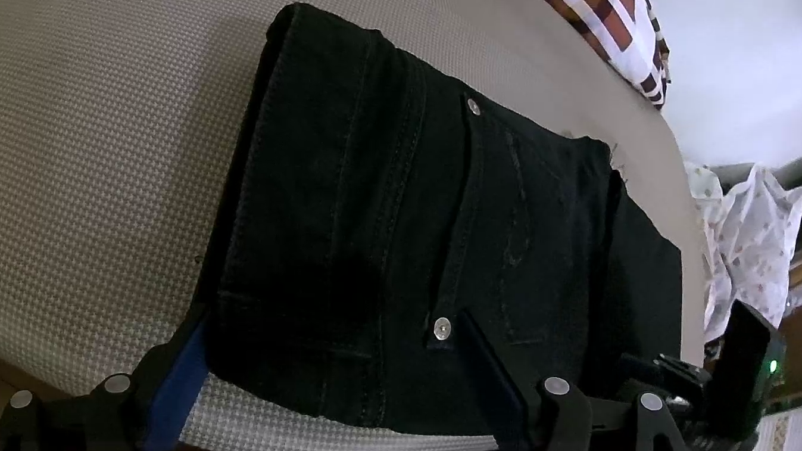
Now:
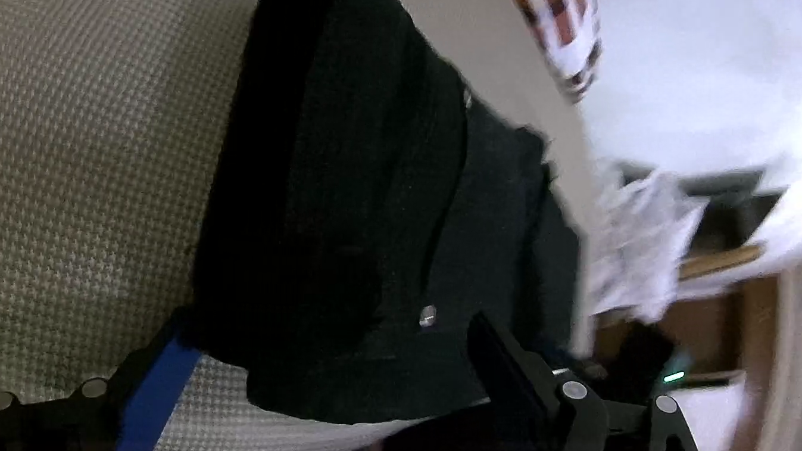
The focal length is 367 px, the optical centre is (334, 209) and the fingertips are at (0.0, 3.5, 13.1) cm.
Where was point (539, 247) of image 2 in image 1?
[614, 265]
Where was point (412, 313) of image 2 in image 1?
[418, 325]
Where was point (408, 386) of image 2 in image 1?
[425, 399]
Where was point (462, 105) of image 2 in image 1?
[465, 119]
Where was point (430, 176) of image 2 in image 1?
[425, 191]
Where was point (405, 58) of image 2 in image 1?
[382, 82]
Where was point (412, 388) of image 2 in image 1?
[430, 401]
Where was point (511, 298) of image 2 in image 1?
[587, 320]
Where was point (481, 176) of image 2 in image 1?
[501, 190]
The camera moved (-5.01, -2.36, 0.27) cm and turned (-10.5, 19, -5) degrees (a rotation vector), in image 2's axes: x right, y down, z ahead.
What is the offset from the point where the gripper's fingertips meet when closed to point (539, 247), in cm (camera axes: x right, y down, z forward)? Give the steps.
Same point in image 1: (614, 265)
Lens distortion: too large to triangulate
Depth ≈ 30.3 cm
Right of the camera ≈ 19.1 cm
Down from the camera ≈ 3.6 cm
From the fingertips = (right, down, depth) − fingertips = (19.1, 3.6, 30.3) − (0.0, 3.5, 13.1) = (19.1, 0.1, 17.2) cm
Would closing now pinch that exact spot? no
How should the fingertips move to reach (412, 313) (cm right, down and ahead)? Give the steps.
Same point in image 1: (418, 325)
Lens distortion: small
Corrected for the turn = (418, 325) rotated by (10.5, -19, 5) degrees = (287, 254)
Disparity in x = 287 − 412 = -125 px
Pixels from centre = 287 − 334 = -47 px
Depth = (focal length × move right − pixels from centre × move ahead) ÷ disparity = (367 × (-5.01) − (-47) × 0.27) ÷ (-125) = (-1838.67 − (-12.69)) ÷ (-125) = -1825.98 ÷ (-125) = 14.6 cm
Right of the camera ≈ 3.2 cm
Down from the camera ≈ 4.3 cm
From the fingertips = (right, down, depth) − fingertips = (3.2, 4.3, 14.6) − (0.0, 3.5, 13.1) = (3.2, 0.8, 1.5) cm
Would closing now pinch that exact spot? maybe
